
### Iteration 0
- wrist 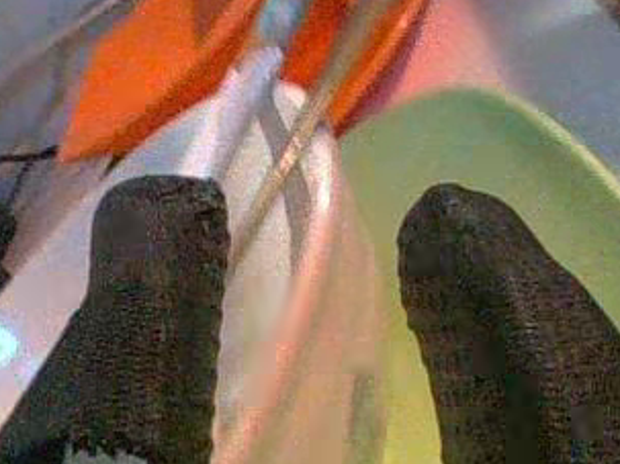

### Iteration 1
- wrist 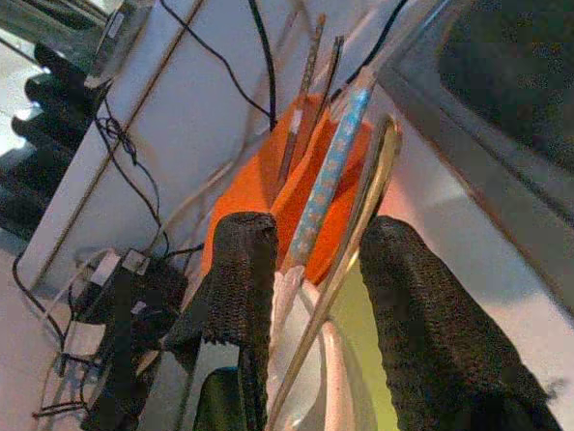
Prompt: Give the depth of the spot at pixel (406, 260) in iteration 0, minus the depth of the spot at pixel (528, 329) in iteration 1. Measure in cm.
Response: -4.8

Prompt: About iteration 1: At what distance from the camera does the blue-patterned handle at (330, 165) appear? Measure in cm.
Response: 13.9


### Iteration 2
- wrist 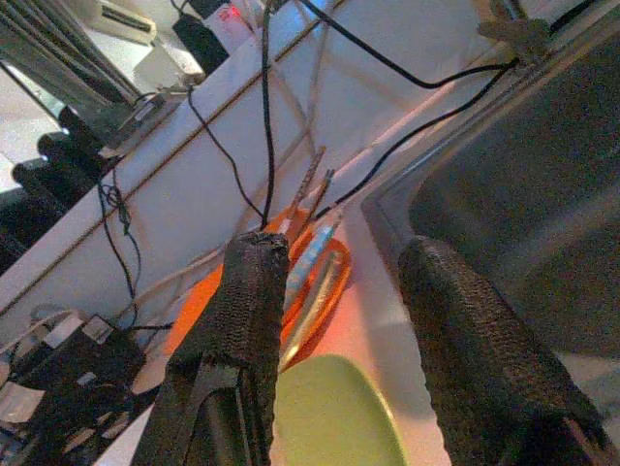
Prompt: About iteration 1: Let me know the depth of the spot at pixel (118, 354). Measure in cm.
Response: 42.0

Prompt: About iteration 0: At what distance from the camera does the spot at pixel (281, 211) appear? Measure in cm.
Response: 14.3

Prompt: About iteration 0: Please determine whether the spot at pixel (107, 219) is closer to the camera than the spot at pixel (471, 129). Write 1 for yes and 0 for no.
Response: 1

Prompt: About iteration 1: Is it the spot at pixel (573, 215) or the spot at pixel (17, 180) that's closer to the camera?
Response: spot at pixel (573, 215)

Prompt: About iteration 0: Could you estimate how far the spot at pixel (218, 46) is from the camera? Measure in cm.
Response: 27.8

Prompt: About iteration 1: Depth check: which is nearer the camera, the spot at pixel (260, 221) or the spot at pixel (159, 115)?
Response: spot at pixel (260, 221)

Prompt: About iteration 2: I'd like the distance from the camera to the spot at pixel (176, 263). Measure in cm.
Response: 57.2

